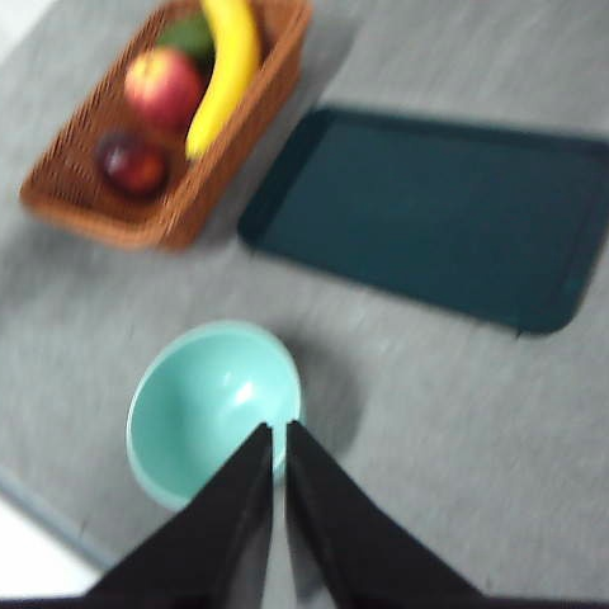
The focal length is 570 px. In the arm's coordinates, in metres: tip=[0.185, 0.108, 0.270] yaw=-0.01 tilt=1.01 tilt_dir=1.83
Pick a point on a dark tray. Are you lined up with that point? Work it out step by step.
Dark tray: at (438, 211)
Spot straight below the gripper: (452, 589)
Error right in the picture ~ 0.033 m (measured parallel to the ground, though from here the point appears left of the landing spot)
Error up in the picture ~ 0.249 m
Picture right, in the arm's axes = (cos(yaw), sin(yaw)) = (cos(-0.01), sin(-0.01)) = (1.000, -0.010)
Picture up, in the arm's axes = (-sin(yaw), cos(yaw)) = (0.010, 1.000)
Move = error right * picture right + error up * picture up = 0.033 * (1.000, -0.010) + 0.249 * (0.010, 1.000) = (0.035, 0.249) m
Target = tip + move = (0.185, 0.108) + (0.035, 0.249) = (0.220, 0.357) m
Distance to move = sqrt(0.035**2 + 0.249**2) = 0.251 m
Lined up (within 0.02 m)? 0.251 >= 0.02, so no
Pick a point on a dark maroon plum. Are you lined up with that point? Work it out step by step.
Dark maroon plum: at (135, 161)
Spot straight below the gripper: (452, 589)
Error right in the picture ~ -0.209 m
Error up in the picture ~ 0.341 m
Picture right, in the arm's axes = (cos(yaw), sin(yaw)) = (cos(-0.01), sin(-0.01)) = (1.000, -0.010)
Picture up, in the arm's axes = (-sin(yaw), cos(yaw)) = (0.010, 1.000)
Move = error right * picture right + error up * picture up = -0.209 * (1.000, -0.010) + 0.341 * (0.010, 1.000) = (-0.206, 0.343) m
Target = tip + move = (0.185, 0.108) + (-0.206, 0.343) = (-0.021, 0.451) m
Distance to move = sqrt((-0.206)**2 + 0.343**2) = 0.400 m
Lined up (within 0.02 m)? 0.400 >= 0.02, so no
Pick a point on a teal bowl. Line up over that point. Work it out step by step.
Teal bowl: at (213, 406)
Spot straight below the gripper: (452, 589)
Error right in the picture ~ -0.147 m
Error up in the picture ~ 0.123 m
Picture right, in the arm's axes = (cos(yaw), sin(yaw)) = (cos(-0.01), sin(-0.01)) = (1.000, -0.010)
Picture up, in the arm's axes = (-sin(yaw), cos(yaw)) = (0.010, 1.000)
Move = error right * picture right + error up * picture up = -0.147 * (1.000, -0.010) + 0.123 * (0.010, 1.000) = (-0.146, 0.124) m
Target = tip + move = (0.185, 0.108) + (-0.146, 0.124) = (0.039, 0.232) m
Distance to move = sqrt((-0.146)**2 + 0.124**2) = 0.192 m
Lined up before the move (within 0.02 m)? 0.192 >= 0.02, so no
